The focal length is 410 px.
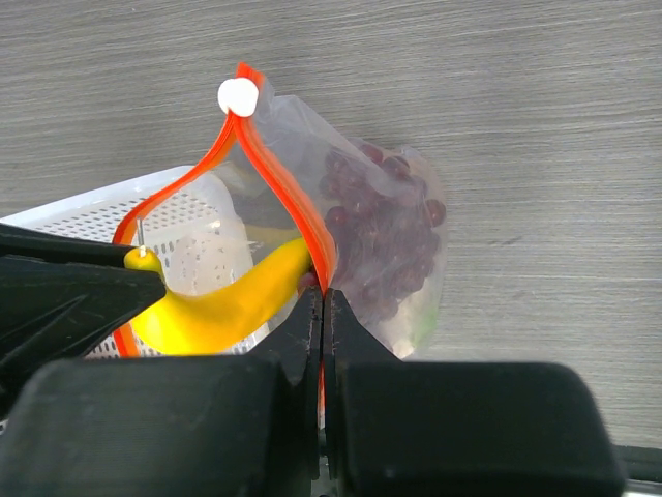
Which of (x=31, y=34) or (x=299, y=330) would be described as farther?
(x=31, y=34)

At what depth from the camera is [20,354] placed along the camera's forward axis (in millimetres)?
154

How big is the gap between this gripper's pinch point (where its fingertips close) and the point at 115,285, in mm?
93

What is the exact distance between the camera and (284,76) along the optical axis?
0.41m

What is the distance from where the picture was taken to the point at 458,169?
0.38 meters

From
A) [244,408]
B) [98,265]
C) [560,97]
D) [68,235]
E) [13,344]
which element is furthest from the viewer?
[68,235]

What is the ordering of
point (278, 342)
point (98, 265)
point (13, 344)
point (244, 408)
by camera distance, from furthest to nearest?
1. point (98, 265)
2. point (13, 344)
3. point (278, 342)
4. point (244, 408)

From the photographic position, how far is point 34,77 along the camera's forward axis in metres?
0.47

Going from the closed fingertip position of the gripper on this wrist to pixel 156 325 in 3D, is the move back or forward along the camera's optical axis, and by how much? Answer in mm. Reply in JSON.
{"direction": "forward", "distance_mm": 53}

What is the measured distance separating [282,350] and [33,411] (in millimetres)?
56

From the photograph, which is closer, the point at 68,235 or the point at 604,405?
the point at 604,405

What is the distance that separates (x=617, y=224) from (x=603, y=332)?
0.10 m

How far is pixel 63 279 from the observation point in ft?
0.50

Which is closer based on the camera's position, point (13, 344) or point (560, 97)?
point (13, 344)

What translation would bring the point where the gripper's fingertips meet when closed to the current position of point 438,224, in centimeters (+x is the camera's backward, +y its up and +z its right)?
(-22.6, 4.0, 10.1)

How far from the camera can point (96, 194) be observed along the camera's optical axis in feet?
1.10

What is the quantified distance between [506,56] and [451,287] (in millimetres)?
216

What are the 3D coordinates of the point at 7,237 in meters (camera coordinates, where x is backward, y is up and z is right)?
(-0.154, 0.004, -0.125)

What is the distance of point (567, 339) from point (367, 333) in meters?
0.35

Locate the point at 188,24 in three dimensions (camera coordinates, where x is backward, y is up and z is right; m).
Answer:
(-0.424, 0.236, -0.152)

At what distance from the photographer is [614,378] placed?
0.36 m

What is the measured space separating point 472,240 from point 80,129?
446 mm

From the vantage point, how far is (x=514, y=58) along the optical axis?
1.186 ft

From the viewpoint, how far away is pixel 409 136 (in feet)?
1.26

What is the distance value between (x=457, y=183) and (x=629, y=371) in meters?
0.23

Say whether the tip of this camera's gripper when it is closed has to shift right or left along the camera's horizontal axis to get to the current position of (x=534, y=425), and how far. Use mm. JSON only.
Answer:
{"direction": "right", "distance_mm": 19}

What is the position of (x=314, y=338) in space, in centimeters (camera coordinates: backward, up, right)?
(-9.6, -2.1, -0.4)
